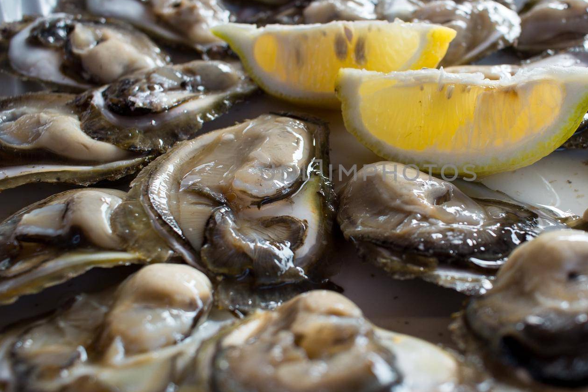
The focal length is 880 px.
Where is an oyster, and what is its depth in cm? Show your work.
Pixel: (434, 226)
Edge pixels: (340, 207), (561, 226)
Size in pixels = sqrt((561 - 340)^2 + (226 - 207)^2) = 222 px
Real size: about 5.6 cm
Distance = focal length * real size / size in pixels = 880 * 5.6 / 222 = 22.2 cm
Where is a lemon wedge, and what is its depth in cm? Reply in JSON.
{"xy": [470, 114], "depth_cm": 24.1}
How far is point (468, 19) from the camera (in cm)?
30.0
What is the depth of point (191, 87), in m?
0.279
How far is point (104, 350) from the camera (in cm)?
18.9
